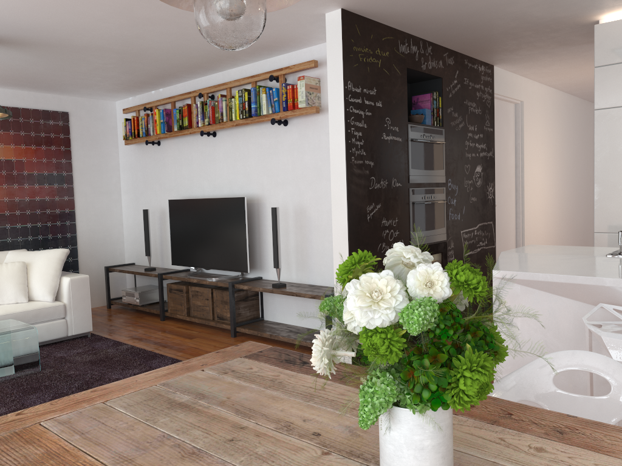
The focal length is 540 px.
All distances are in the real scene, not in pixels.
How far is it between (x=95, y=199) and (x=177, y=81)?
1.89 metres

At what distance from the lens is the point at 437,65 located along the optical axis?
458 cm

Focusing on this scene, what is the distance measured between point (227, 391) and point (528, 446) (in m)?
0.77

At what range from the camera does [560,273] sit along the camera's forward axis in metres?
2.44

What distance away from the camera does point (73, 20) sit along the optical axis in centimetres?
366

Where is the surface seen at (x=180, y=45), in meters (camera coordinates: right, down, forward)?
(-1.06, -1.51, 4.35)

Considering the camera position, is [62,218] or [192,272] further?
[62,218]

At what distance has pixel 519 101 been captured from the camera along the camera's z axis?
603 cm

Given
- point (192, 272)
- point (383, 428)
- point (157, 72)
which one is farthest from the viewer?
point (192, 272)

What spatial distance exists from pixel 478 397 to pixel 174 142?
5.51 metres

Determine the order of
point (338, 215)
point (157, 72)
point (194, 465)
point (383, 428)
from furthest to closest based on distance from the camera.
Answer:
point (157, 72) > point (338, 215) > point (194, 465) > point (383, 428)

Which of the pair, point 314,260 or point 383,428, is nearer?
point 383,428

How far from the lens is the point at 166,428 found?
126 centimetres

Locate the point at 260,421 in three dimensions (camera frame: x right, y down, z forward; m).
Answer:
(-0.12, 0.45, 1.28)

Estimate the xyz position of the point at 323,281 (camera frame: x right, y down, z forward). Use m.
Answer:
(0.11, 0.41, 4.61)

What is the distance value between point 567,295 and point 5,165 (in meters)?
5.60

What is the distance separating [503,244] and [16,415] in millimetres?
5419

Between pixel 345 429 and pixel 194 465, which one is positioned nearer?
pixel 194 465

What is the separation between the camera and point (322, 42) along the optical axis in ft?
14.4

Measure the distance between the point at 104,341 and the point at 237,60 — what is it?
2798 mm

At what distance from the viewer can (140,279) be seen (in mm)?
6596

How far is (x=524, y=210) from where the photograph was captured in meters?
6.15

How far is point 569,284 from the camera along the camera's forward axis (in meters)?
2.40
